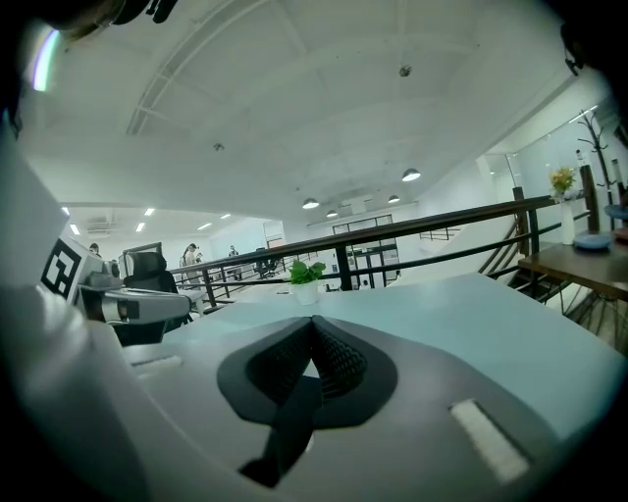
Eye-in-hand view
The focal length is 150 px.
- the spot at pixel [376, 125] distance from viewpoint: 2991 mm
- the spot at pixel [244, 312] distance from viewpoint: 606 mm
- the spot at pixel [267, 281] distance from viewpoint: 1077 mm
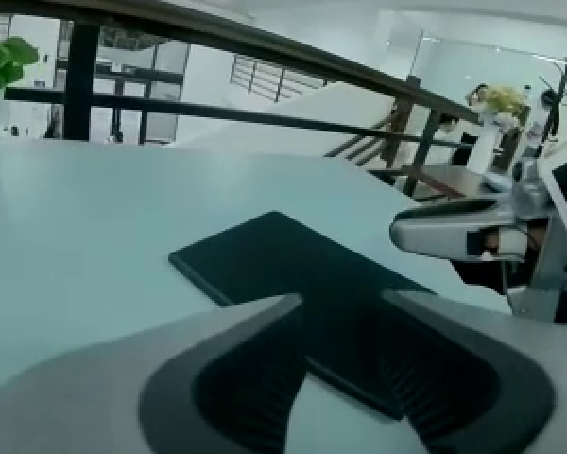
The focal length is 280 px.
- the spot at pixel [486, 180] distance from viewpoint: 949 mm
- the spot at pixel [375, 36] distance from viewpoint: 3344 mm
- the spot at pixel [297, 260] distance from viewpoint: 319 mm
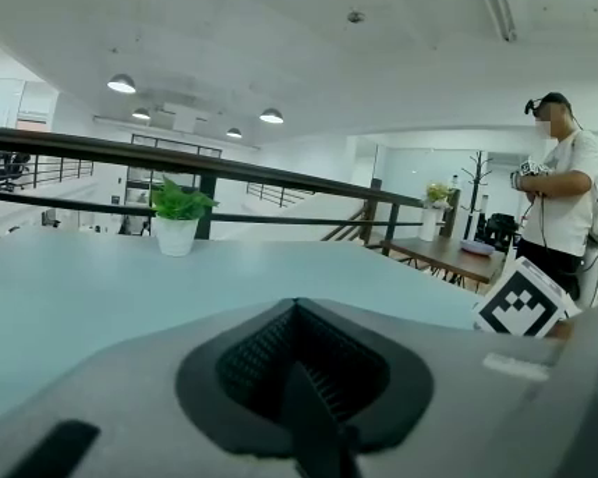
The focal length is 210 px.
- the spot at pixel [102, 176] distance from viewpoint: 4755 mm
- the spot at pixel [167, 52] distance from viewpoint: 2924 mm
- the spot at pixel [446, 25] distance from viewpoint: 1692 mm
